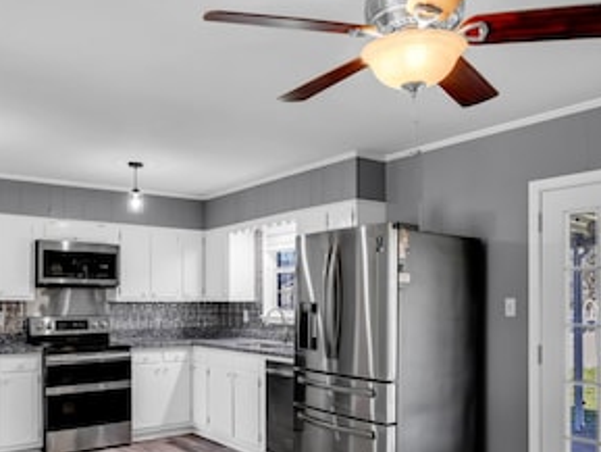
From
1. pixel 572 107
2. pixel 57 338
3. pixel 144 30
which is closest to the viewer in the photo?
pixel 144 30

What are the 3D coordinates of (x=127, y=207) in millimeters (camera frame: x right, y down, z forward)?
(-1701, -168, 6298)

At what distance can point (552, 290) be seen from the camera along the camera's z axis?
381 centimetres

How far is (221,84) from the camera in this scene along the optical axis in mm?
3397

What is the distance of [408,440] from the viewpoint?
3.68 meters

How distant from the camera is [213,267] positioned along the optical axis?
6.56 metres

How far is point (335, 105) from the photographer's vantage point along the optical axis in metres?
3.77

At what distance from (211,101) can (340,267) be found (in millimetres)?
1263

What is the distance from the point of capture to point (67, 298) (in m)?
5.89

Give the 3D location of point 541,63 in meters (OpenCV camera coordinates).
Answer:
(1.13, -0.74, 3.16)

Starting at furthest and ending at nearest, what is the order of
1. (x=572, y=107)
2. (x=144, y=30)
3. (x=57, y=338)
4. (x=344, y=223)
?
(x=57, y=338) → (x=344, y=223) → (x=572, y=107) → (x=144, y=30)

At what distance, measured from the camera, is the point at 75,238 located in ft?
19.4

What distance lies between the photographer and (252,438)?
202 inches

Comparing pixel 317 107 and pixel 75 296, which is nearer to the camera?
pixel 317 107

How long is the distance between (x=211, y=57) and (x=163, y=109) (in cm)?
85

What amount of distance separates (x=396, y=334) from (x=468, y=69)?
193 cm

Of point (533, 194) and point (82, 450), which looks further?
point (82, 450)

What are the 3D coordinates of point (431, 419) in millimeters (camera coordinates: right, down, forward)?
(790, 1175, 3802)

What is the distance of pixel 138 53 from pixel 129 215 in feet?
11.5

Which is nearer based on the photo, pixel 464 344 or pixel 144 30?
pixel 144 30

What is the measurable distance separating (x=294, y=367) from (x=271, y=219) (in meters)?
1.66

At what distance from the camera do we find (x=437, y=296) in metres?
3.91

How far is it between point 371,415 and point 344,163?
79.4 inches
